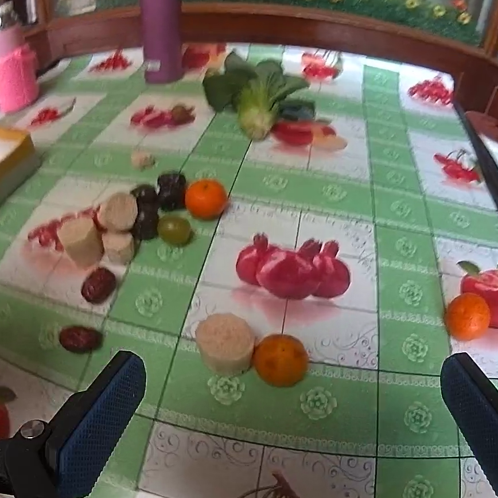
Q: Compared with the spot now at the image centre, does the dark fruit near x=100, y=281 slip out of the picture later or earlier when the camera turns right?
a. later
b. earlier
A: b.
Q: Looking at a transparency of this image from the side where it reads correctly, is the green fruit near x=174, y=230 to the right or left?
a. left
b. right
A: a.
Q: Which way should the gripper drift, right or left, to steer clear of the dark fruit near x=100, y=281?
a. right
b. left
A: a.
Q: Would a robot be mistaken if it reported that the orange near x=279, y=357 appears right of the green fruit near x=174, y=230 in the camera image?
a. no
b. yes
A: a.
